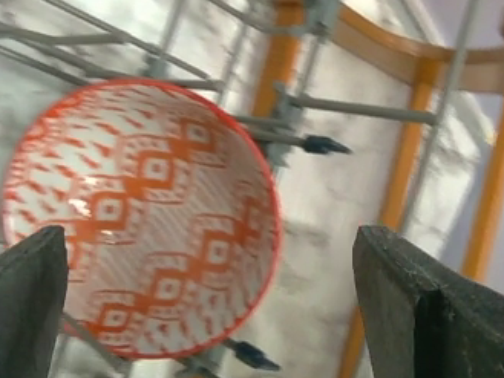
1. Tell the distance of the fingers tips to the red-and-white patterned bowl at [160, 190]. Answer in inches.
5.6 inches
